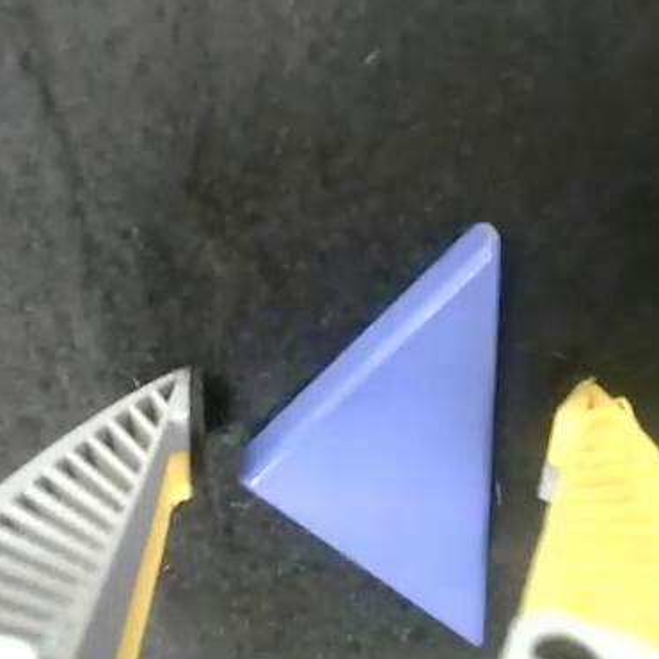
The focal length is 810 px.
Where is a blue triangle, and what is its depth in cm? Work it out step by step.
Position in the image: (373, 460)
Opposite edges: (271, 424), (491, 434)
Apparent size = √((491 − 271)² + (434 − 424)²) = 220 px
Physical size ≈ 2.8 cm
Depth = focal length × physical size ÷ apparent size = 810 × 2.8 ÷ 220 = 10.3 cm
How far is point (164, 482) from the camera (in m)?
0.098
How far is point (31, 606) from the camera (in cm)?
8.0
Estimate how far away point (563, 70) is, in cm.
8.7
